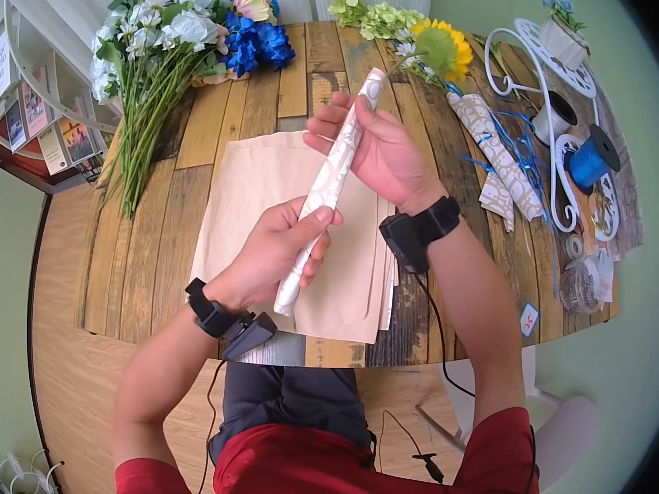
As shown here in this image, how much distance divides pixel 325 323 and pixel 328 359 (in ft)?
0.16

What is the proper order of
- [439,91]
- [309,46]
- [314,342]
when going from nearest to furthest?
1. [314,342]
2. [439,91]
3. [309,46]

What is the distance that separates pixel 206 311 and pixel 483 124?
1.696 feet

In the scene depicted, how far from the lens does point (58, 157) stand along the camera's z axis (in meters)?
0.63

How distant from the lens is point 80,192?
49.50 inches

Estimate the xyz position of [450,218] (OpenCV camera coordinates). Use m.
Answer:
(0.134, -0.031, 0.274)

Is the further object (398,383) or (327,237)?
(398,383)

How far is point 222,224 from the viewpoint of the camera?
0.39m

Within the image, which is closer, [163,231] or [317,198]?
[317,198]

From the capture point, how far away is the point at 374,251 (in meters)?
0.36

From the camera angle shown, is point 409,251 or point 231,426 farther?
point 231,426

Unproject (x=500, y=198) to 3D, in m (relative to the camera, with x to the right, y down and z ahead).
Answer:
(0.284, -0.077, 0.372)

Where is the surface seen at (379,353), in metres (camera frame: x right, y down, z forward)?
(0.070, 0.141, 0.336)

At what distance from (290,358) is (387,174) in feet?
0.86

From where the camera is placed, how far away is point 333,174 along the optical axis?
0.26 m

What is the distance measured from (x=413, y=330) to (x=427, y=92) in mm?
440

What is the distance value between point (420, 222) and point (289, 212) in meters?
0.14

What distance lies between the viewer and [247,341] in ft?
0.92

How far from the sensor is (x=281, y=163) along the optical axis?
40.8 centimetres

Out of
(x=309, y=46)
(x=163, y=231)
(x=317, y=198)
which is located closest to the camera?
(x=317, y=198)

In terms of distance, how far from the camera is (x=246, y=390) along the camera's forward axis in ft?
1.77

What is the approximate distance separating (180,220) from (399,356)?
15.74 inches

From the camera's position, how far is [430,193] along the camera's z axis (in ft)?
0.89
